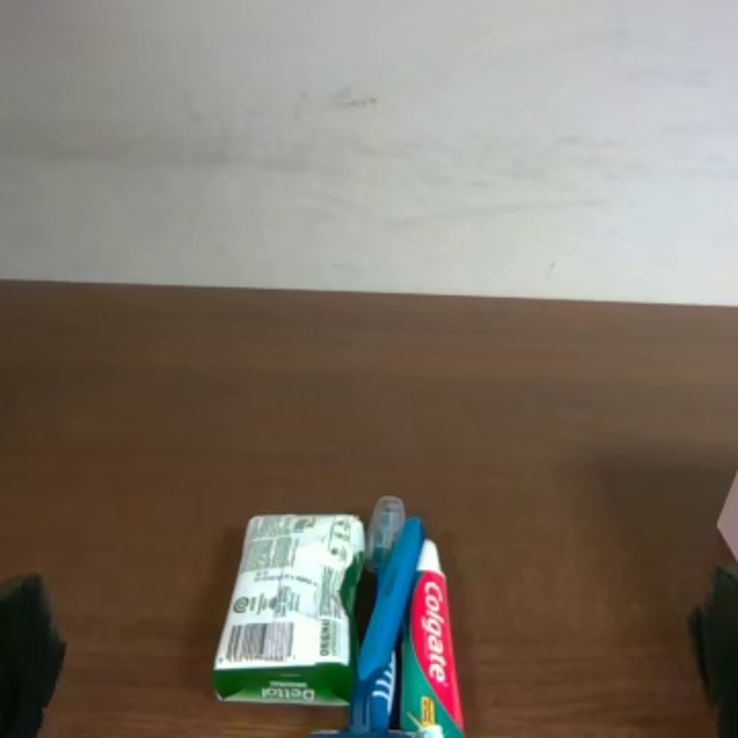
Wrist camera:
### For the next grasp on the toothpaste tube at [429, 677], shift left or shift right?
right

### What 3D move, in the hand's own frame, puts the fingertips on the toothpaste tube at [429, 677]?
1.8 centimetres to the right, 14.6 centimetres down, 10.7 centimetres forward

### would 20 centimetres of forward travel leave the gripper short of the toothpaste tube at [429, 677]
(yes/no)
no

